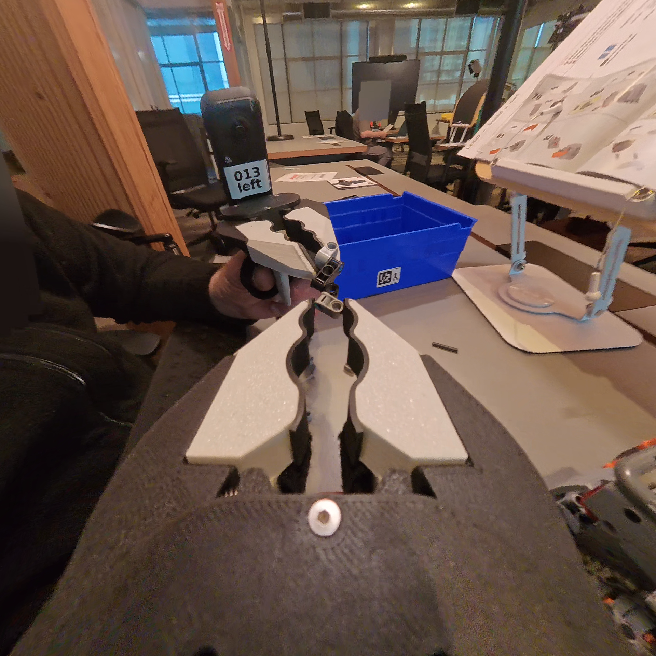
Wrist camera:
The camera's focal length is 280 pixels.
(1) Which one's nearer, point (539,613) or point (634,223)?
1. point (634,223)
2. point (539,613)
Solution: 2. point (539,613)
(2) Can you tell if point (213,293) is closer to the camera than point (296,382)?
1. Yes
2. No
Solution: 2. No
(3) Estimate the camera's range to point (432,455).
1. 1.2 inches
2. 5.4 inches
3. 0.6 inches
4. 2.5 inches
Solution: 4. 2.5 inches
